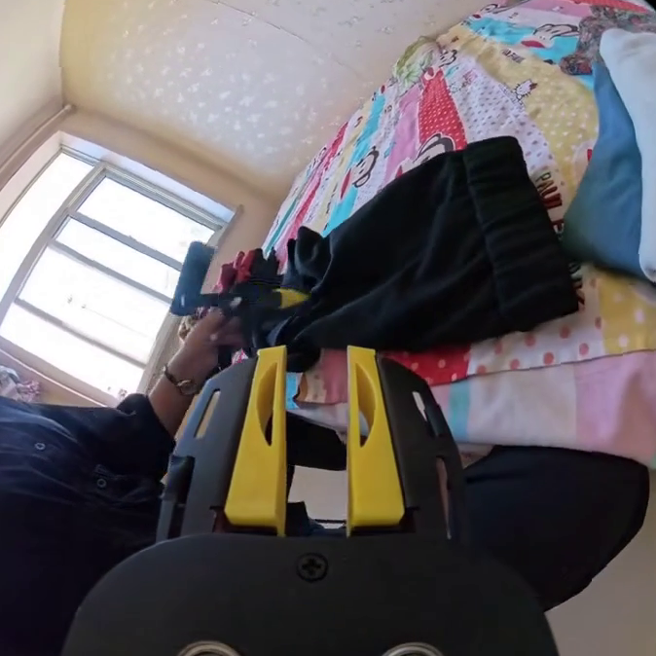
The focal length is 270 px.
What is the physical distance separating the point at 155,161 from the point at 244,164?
31.72 inches

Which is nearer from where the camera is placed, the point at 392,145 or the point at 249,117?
the point at 392,145

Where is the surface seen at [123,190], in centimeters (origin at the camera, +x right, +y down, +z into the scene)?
(-183.2, -132.0, 190.0)

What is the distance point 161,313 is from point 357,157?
1.83m

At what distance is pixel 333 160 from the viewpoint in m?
1.23

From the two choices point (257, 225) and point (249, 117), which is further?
point (257, 225)

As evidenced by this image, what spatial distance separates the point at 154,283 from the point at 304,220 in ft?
5.19

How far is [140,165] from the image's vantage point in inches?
70.80

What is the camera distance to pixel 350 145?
3.499 feet

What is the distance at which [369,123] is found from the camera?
40.67 inches

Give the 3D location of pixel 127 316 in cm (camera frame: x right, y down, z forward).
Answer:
(-155.0, -12.5, 177.7)

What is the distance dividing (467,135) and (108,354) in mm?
2319

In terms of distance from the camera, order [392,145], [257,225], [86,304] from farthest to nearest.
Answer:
[257,225]
[86,304]
[392,145]

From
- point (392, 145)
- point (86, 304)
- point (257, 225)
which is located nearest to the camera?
point (392, 145)

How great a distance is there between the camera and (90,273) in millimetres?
1660

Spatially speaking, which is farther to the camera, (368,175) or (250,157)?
(250,157)

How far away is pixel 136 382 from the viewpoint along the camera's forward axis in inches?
66.89

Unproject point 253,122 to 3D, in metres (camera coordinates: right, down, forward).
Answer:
(-0.519, -1.535, 1.665)

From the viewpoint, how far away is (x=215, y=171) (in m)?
2.11

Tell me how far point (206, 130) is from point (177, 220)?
0.83 meters

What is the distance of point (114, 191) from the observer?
1.86m

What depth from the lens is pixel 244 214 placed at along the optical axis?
2.20m

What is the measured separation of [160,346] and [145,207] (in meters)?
1.30
